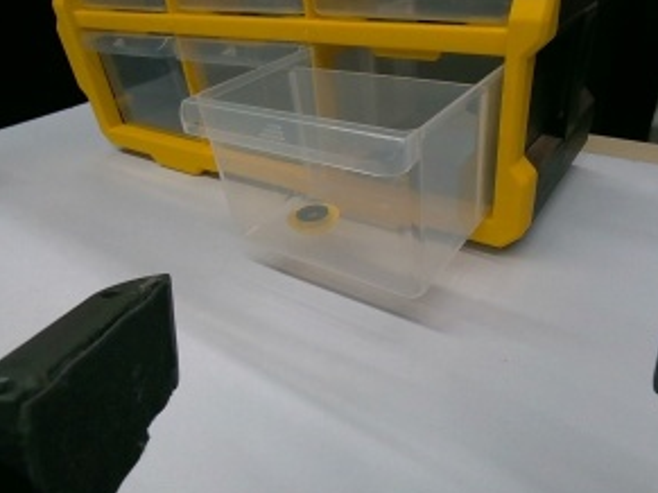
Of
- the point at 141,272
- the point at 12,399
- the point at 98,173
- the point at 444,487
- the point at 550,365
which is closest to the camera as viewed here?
the point at 12,399

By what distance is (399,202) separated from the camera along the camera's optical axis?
0.193 metres

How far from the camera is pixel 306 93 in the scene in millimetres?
277

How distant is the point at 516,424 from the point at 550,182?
15.7 centimetres

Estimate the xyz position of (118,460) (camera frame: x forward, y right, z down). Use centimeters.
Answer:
(7.4, -3.1, 3.2)

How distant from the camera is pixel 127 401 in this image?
0.250 ft

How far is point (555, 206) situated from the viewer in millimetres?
310

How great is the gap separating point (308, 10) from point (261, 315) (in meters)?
0.172

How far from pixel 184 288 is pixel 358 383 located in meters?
0.124

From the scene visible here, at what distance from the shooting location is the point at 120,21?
381mm

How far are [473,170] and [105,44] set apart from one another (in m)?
0.325

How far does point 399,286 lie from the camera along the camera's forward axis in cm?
21.6

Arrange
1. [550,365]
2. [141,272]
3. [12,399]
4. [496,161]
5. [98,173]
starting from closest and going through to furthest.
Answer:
1. [12,399]
2. [550,365]
3. [496,161]
4. [141,272]
5. [98,173]

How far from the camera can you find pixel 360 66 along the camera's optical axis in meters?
0.282

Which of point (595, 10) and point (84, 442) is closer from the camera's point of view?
point (84, 442)

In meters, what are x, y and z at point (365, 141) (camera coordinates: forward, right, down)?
(0.174, 0.013, -0.037)

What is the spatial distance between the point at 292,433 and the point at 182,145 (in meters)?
0.285

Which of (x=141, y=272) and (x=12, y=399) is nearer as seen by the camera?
(x=12, y=399)

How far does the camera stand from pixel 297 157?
0.191m

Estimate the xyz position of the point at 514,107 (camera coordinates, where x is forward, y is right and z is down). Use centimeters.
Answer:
(22.7, 8.8, -6.6)

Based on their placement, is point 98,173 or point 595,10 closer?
point 595,10

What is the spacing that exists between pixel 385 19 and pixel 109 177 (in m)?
0.284

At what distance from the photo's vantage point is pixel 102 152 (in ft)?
1.584
